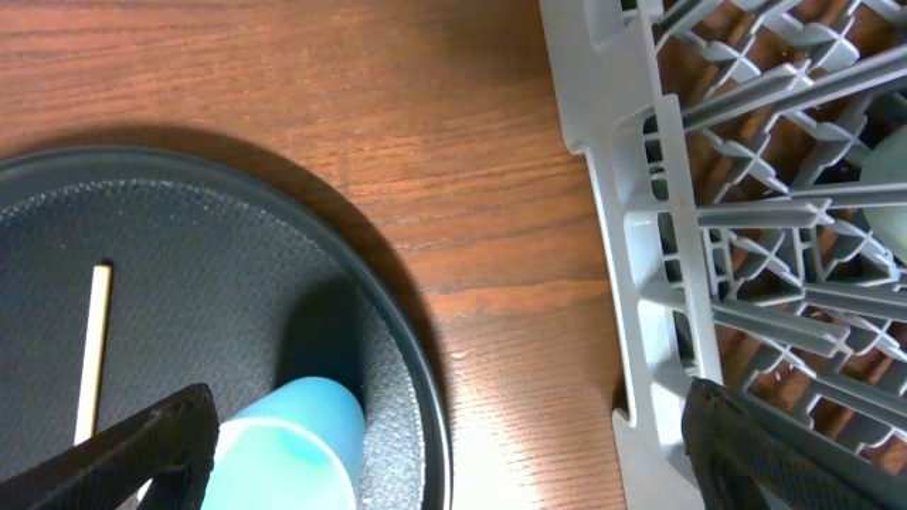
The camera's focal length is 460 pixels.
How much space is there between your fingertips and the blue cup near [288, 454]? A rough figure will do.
0.20 m

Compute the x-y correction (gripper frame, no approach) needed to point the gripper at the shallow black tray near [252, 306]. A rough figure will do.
Left by 0.11 m and down by 0.07 m

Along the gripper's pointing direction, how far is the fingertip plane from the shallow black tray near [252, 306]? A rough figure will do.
0.16 m

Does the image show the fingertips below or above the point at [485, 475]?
Above

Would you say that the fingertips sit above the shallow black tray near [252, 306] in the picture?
No

